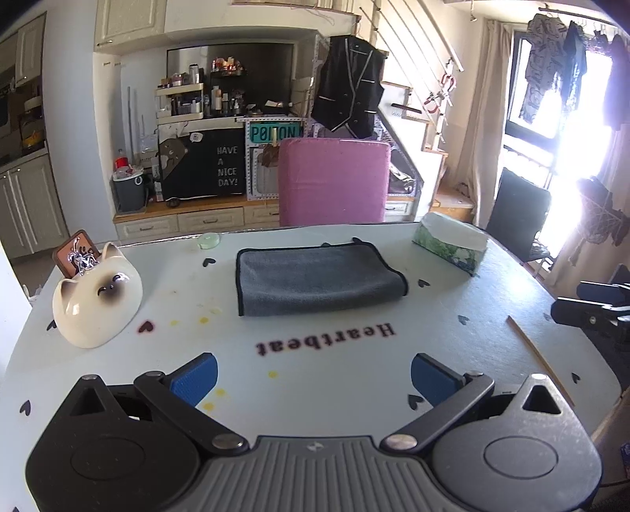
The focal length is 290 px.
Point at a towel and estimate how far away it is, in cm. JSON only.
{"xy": [319, 280], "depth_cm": 52.9}
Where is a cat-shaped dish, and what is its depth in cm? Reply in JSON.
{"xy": [97, 305], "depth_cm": 34.6}
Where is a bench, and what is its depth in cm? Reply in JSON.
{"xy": [492, 299], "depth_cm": 54.3}
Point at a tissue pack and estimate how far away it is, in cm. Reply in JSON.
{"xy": [453, 240], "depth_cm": 59.9}
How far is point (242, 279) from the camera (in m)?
0.497
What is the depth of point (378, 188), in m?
1.918
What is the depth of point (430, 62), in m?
1.560
